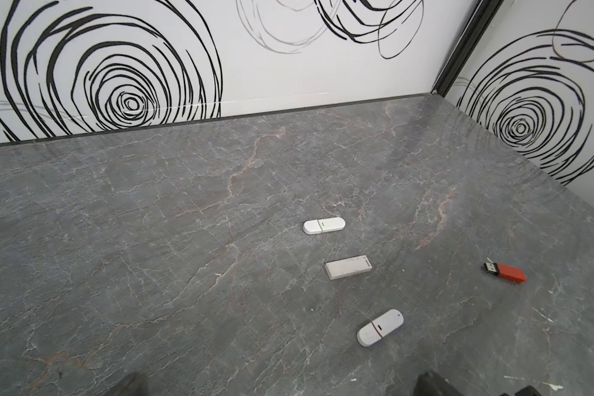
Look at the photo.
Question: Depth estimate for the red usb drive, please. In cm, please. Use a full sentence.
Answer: The red usb drive has a depth from the camera of 37.5 centimeters.

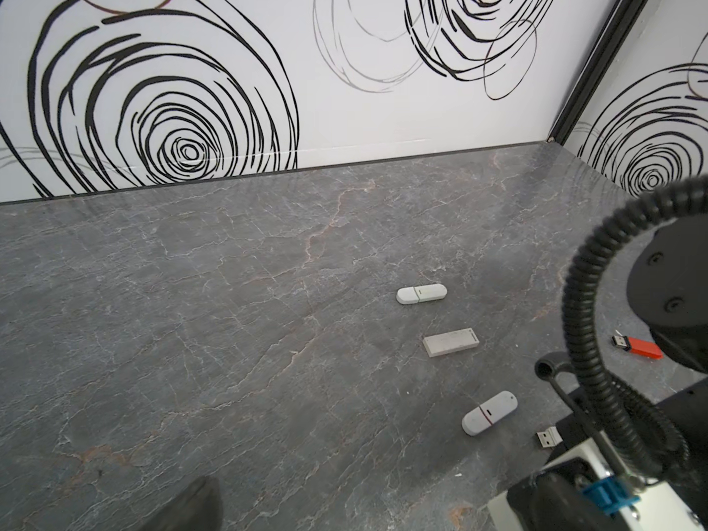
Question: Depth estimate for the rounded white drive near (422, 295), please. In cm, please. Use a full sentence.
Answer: The rounded white drive near (422, 295) has a depth from the camera of 36.3 centimeters.

